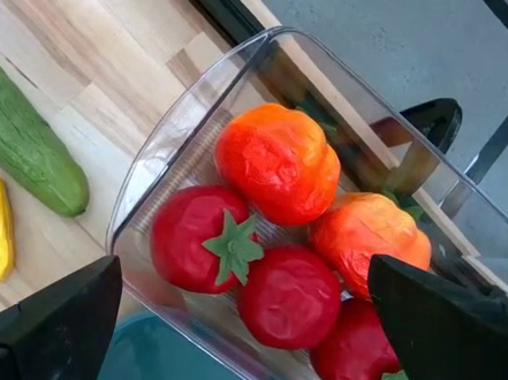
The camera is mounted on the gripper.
Question: Is the toy pepper at [277, 157] narrower than 0.04m or not? Return a boolean.
Answer: False

Question: In the wrist camera image, which vertical direction is the toy pepper at [277, 157] from the red tomato at [292, 291]? Reply with down or up.
Answer: Up.

Question: Does the red tomato at [292, 291] span less than 0.04m in width? Return a boolean.
Answer: False

